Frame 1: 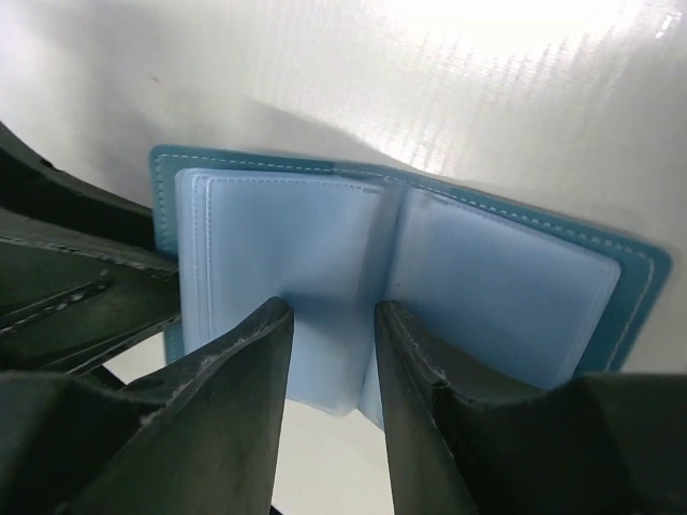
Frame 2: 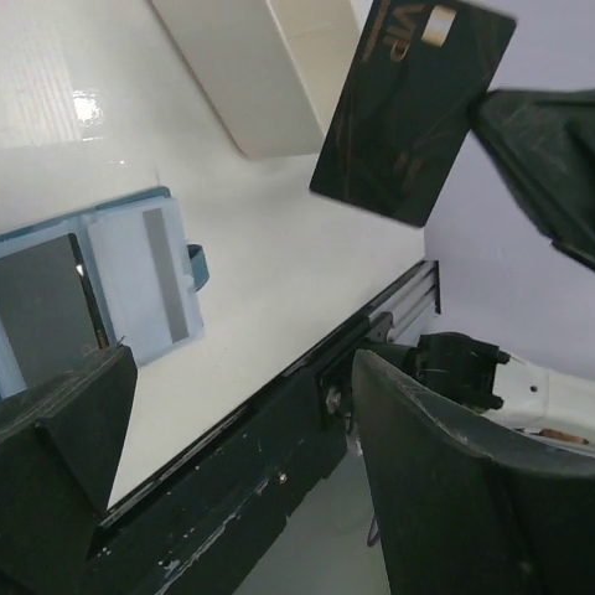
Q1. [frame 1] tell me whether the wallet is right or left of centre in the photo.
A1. right

